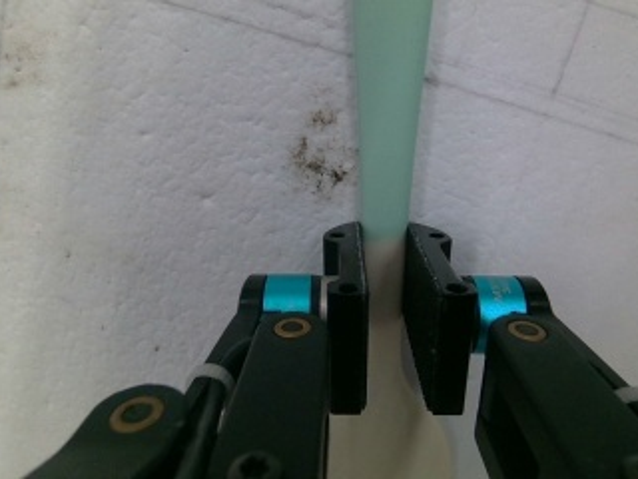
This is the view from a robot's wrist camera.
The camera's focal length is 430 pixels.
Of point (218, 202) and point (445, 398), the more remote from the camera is point (218, 202).
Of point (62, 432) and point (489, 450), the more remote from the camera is point (62, 432).
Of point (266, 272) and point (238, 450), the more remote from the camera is point (266, 272).
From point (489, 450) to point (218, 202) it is 3.1in.
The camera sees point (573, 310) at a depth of 4.2in.
